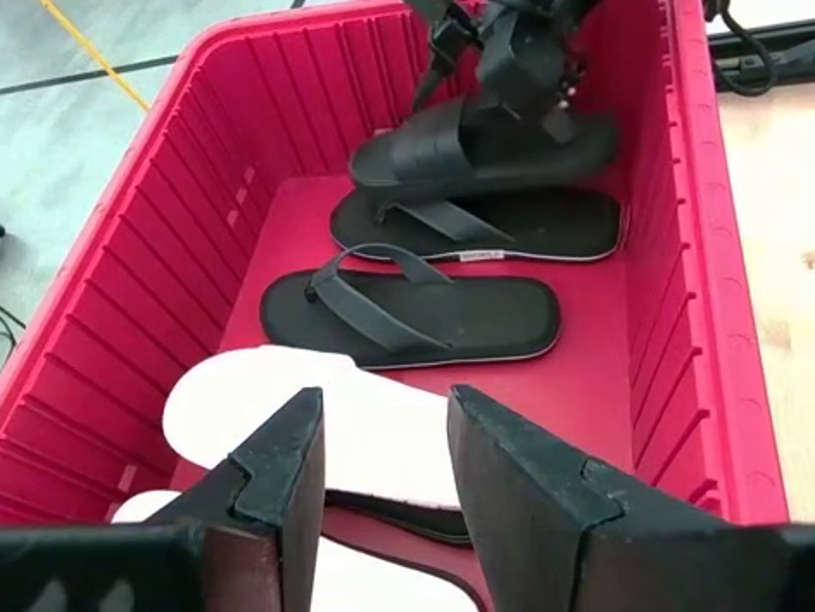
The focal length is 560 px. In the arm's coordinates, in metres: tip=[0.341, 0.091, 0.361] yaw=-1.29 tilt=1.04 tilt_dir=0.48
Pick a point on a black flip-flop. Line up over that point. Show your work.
Black flip-flop: at (411, 318)
Spot straight below the gripper: below the image
Gap right in the image ≈ -0.046 m
Gap up in the image ≈ 0.266 m
Image right, in the arm's axes = (cos(yaw), sin(yaw)) = (cos(-1.29), sin(-1.29)) = (0.277, -0.961)
Image up, in the arm's axes = (-sin(yaw), cos(yaw)) = (0.961, 0.277)
Move = gap right × image right + gap up × image up = -0.046 × (0.277, -0.961) + 0.266 × (0.961, 0.277) = (0.243, 0.118) m
Target = tip + move = (0.341, 0.091) + (0.243, 0.118) = (0.584, 0.209) m
Length of the move = √(0.243² + 0.118²) = 0.270 m
Lined up already (within 0.02 m)? 0.270 ≥ 0.02, so no
